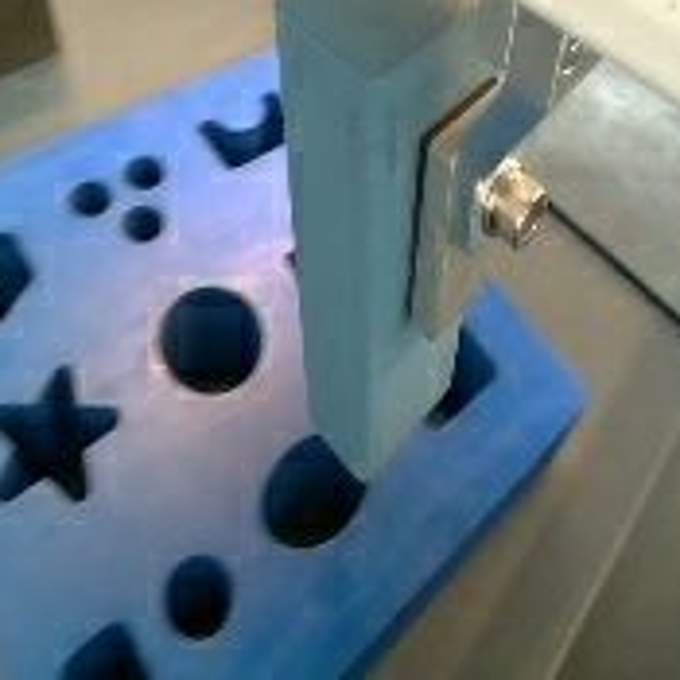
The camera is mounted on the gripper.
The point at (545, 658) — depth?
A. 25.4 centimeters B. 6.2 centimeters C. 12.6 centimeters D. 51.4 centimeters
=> A. 25.4 centimeters
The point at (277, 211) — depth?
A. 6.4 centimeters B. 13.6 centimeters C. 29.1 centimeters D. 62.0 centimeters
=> C. 29.1 centimeters
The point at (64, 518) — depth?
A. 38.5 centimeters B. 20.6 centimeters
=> B. 20.6 centimeters
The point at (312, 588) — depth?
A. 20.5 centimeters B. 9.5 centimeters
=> A. 20.5 centimeters
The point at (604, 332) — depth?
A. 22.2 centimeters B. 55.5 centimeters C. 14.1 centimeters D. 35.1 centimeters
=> D. 35.1 centimeters
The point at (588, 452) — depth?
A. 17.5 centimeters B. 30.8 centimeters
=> B. 30.8 centimeters
